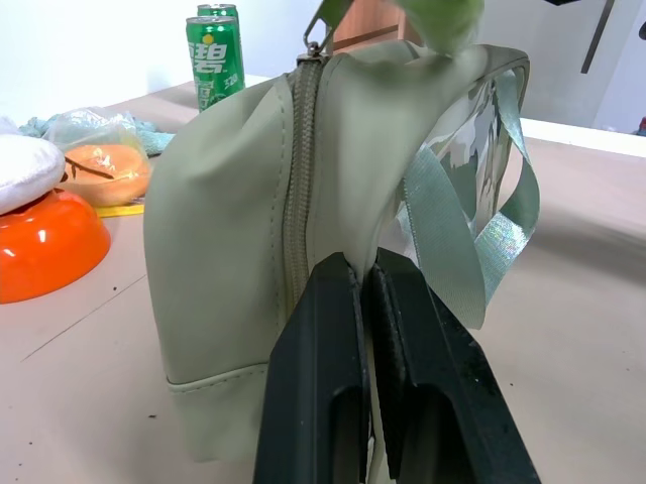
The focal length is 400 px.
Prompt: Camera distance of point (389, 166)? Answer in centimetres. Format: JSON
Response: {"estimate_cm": 8.9}

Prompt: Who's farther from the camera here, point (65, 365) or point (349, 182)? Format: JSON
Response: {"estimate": "point (65, 365)"}

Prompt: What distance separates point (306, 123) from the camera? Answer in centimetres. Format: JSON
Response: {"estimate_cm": 9.7}

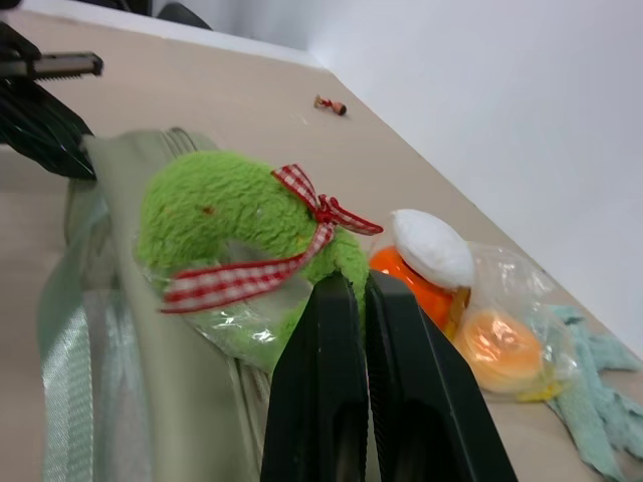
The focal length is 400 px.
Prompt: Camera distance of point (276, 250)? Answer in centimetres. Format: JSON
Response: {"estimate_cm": 10.3}

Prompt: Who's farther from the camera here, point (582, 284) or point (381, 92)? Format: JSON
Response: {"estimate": "point (381, 92)"}

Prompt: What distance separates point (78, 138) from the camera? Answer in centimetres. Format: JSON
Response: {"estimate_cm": 20.2}

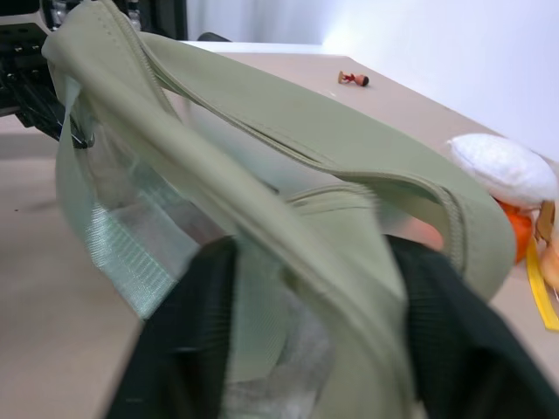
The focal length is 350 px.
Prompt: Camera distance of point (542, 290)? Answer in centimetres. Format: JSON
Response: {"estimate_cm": 29.1}

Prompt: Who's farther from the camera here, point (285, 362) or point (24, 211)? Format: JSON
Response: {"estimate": "point (24, 211)"}

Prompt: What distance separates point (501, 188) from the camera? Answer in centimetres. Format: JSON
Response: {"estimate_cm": 29.0}

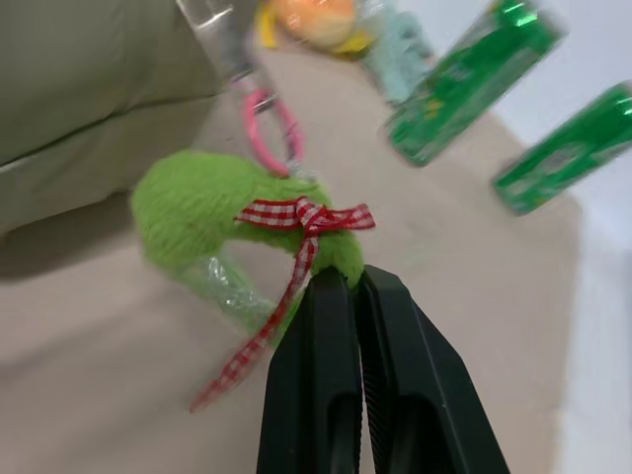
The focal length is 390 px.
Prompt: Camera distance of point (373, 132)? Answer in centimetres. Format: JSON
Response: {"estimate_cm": 37.6}

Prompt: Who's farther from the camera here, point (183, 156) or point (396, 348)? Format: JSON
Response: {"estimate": "point (183, 156)"}

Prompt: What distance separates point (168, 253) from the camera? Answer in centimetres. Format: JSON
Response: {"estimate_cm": 10.6}

